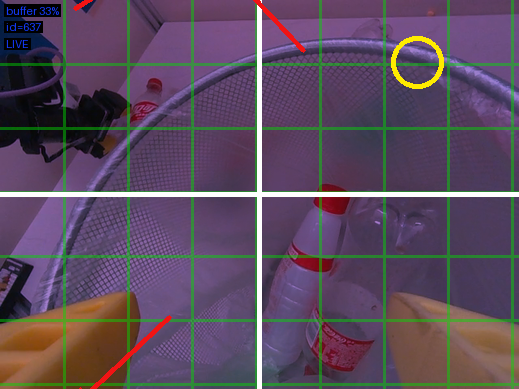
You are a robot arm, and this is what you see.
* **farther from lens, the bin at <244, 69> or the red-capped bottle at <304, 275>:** The red-capped bottle.
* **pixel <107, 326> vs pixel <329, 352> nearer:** Pixel <107, 326>.
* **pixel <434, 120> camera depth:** 16.1 centimeters.
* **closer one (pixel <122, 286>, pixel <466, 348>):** Pixel <466, 348>.
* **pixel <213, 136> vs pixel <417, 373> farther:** Pixel <213, 136>.
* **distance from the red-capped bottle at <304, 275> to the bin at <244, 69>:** 19.1 centimeters.
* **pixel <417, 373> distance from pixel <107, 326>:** 7.6 centimeters.
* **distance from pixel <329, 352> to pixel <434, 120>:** 20.4 centimeters.
